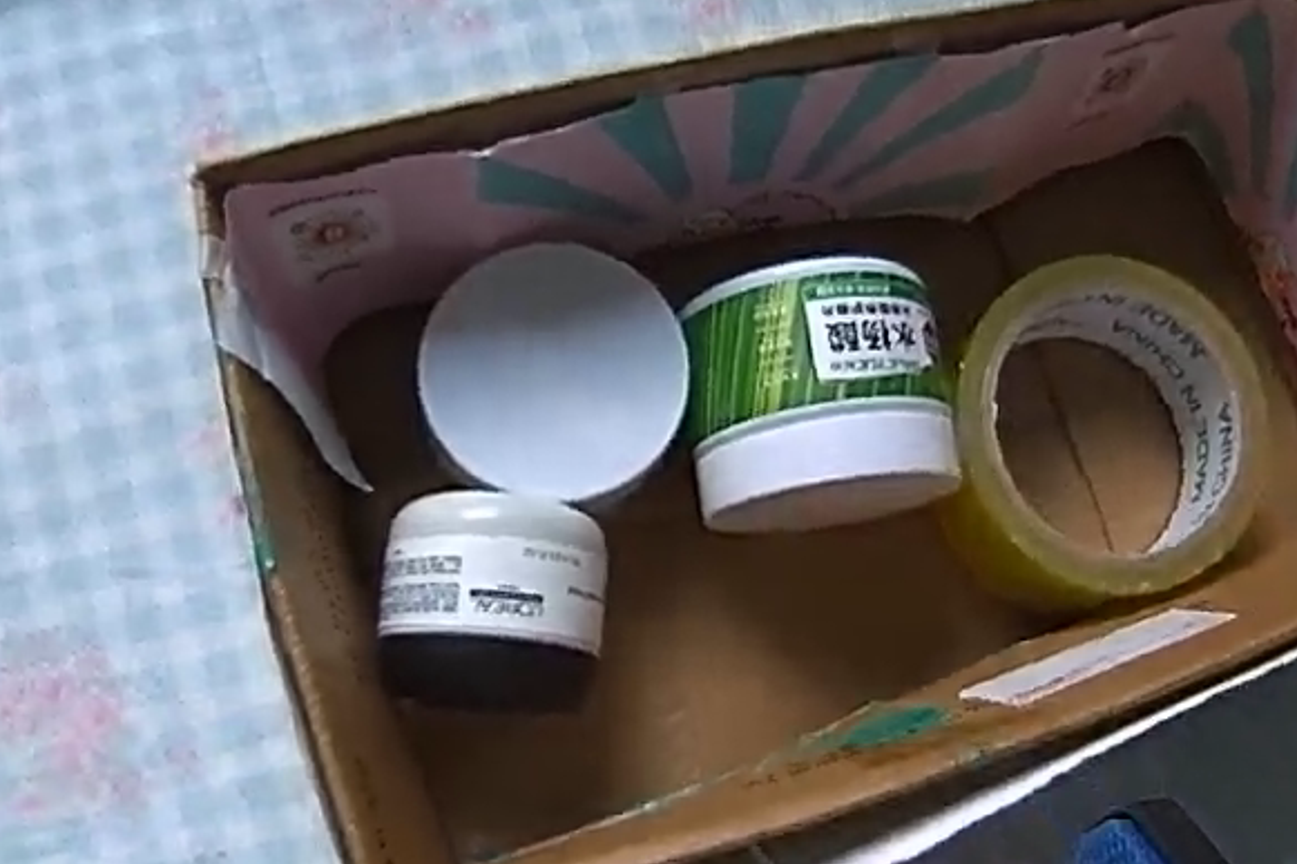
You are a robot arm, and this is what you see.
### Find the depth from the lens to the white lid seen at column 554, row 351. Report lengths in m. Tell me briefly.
Roughly 0.348m.

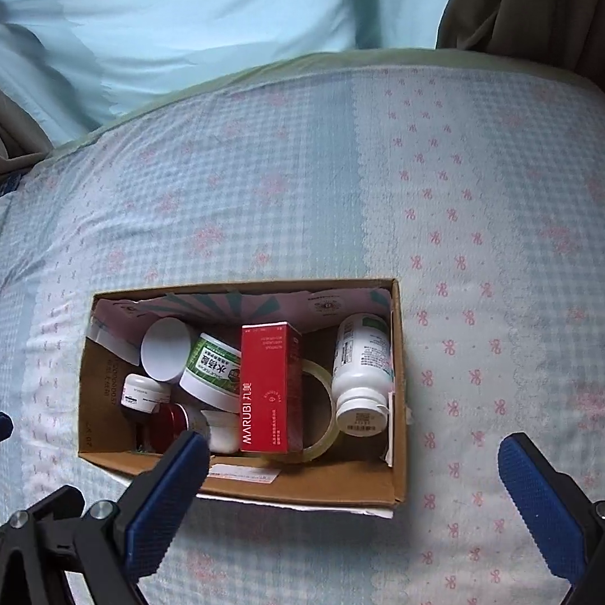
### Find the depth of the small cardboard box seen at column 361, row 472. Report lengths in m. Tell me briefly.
Roughly 0.275m.

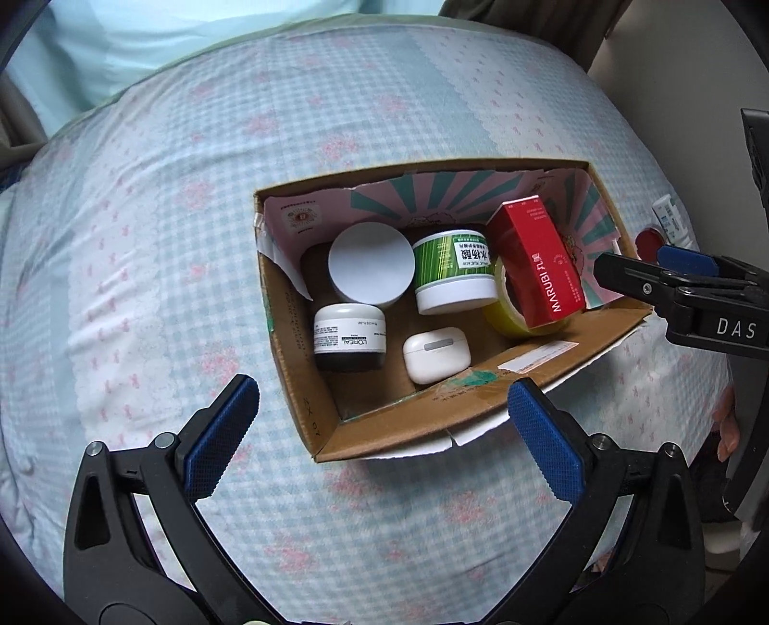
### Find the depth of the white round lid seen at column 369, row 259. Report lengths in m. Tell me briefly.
Roughly 0.229m.

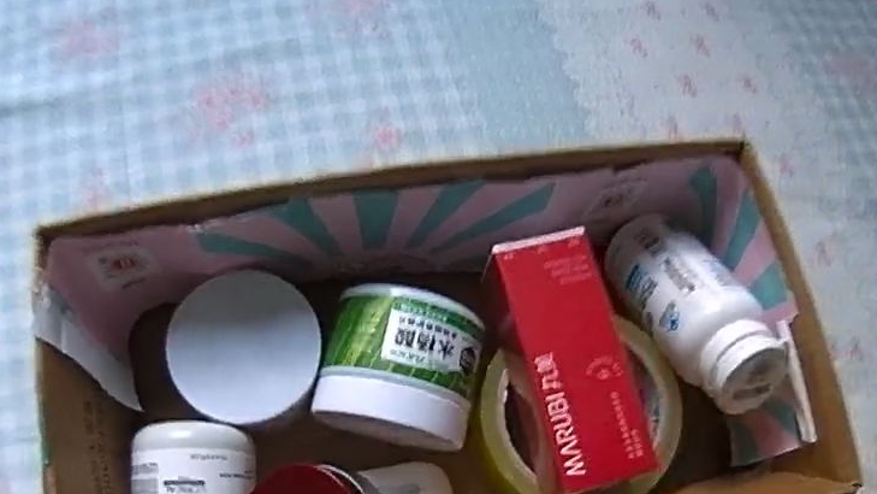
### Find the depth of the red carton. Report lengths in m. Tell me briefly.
Roughly 0.295m.

